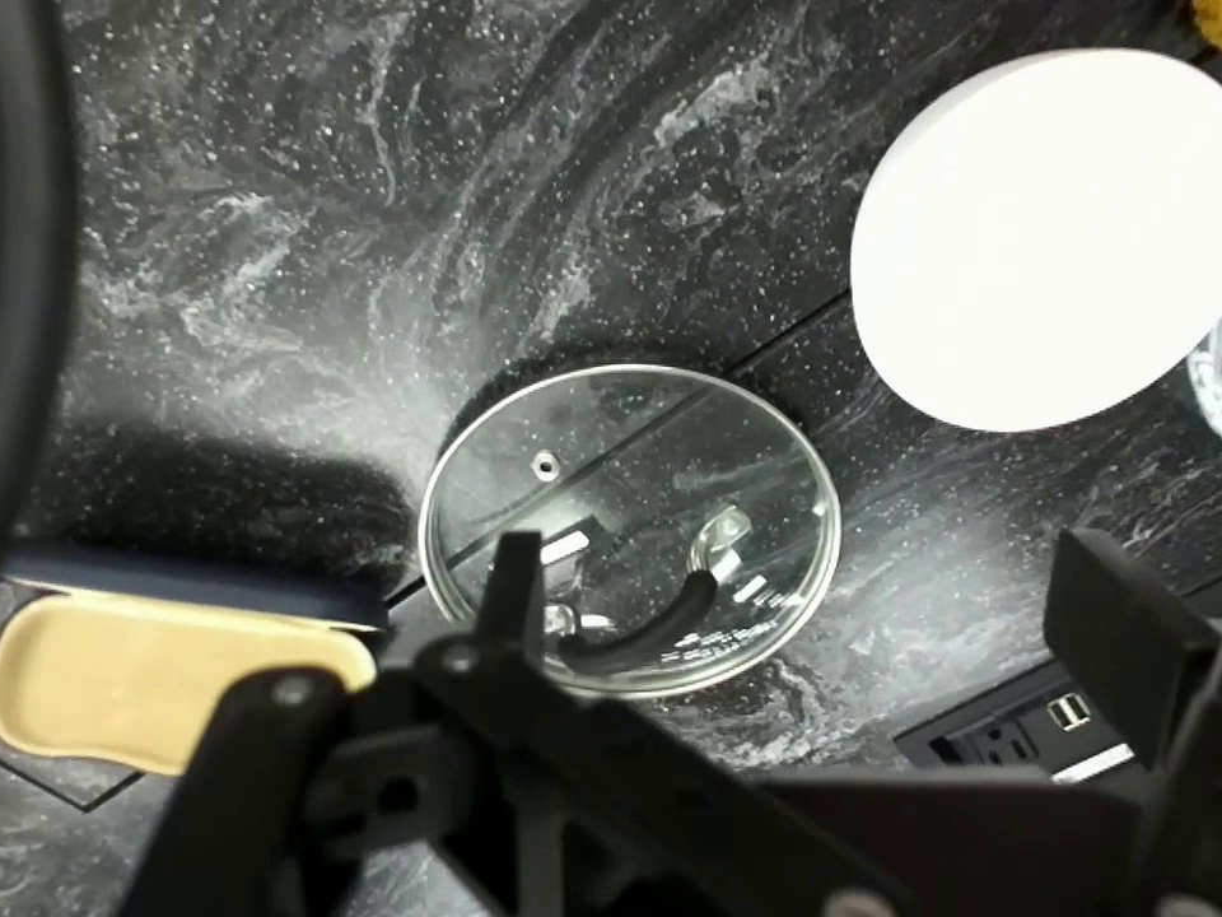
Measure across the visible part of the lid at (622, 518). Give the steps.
Real size ≈ 16.7 cm
Edge pixels: (468, 426), (801, 625)
Size in the image = √((801 - 468)² + (625 - 426)²) = 388 px
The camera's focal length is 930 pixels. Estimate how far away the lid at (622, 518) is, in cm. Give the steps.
Depth = focal length · real size / size in the image = 930 · 16.7 / 388 = 40.0 cm
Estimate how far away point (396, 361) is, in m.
0.341
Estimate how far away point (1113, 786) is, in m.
0.490
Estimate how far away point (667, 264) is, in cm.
32.4
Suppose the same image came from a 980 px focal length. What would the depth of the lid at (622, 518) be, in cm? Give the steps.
Depth = focal length · real size / size in the image = 980 · 16.7 / 388 = 42.2 cm
